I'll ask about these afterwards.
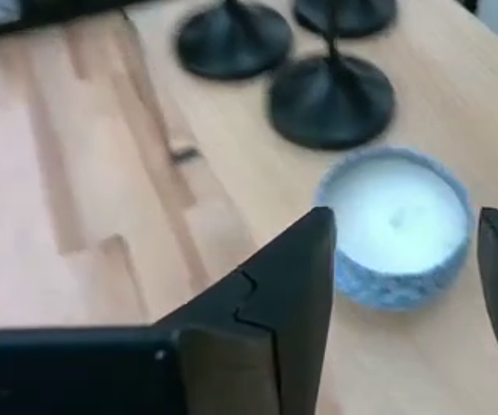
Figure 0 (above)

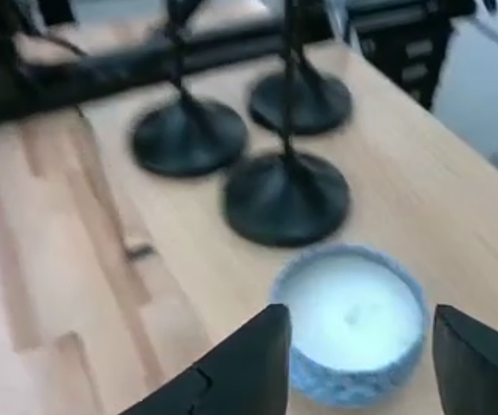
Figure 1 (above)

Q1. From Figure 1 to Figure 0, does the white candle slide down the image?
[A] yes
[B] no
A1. B

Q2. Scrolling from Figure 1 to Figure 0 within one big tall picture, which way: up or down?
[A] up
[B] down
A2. B

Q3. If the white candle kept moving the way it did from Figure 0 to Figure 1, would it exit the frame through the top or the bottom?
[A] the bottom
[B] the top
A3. A

